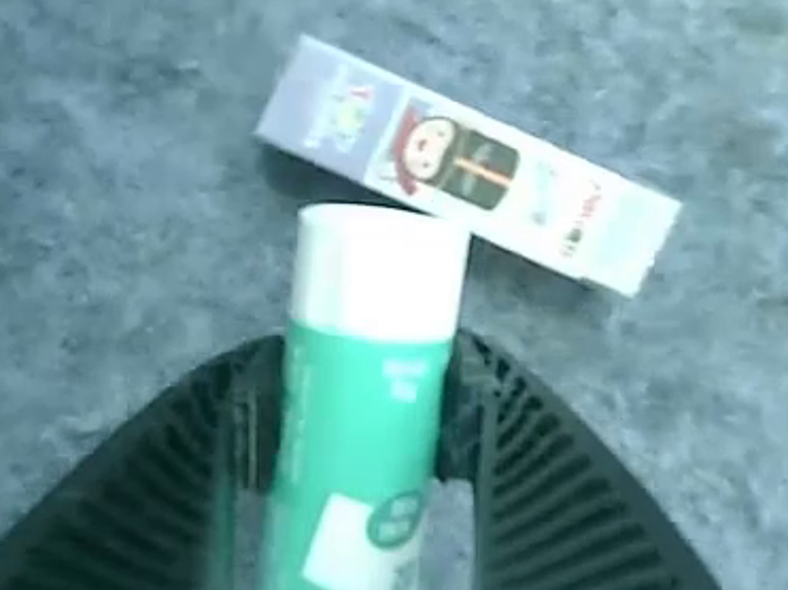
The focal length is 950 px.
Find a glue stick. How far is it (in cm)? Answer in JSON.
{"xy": [351, 525], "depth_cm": 11.0}
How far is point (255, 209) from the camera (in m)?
0.15
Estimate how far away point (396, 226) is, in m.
0.11
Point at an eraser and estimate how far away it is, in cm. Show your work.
Location: (468, 181)
Opposite edges: (276, 84), (657, 253)
Size in the image = sqrt((657 - 276)**2 + (253 - 84)**2) = 417 px
Actual size ~ 5.9 cm
Depth = focal length * actual size / size in the image = 950 * 5.9 / 417 = 13.4 cm
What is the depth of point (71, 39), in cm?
15.2
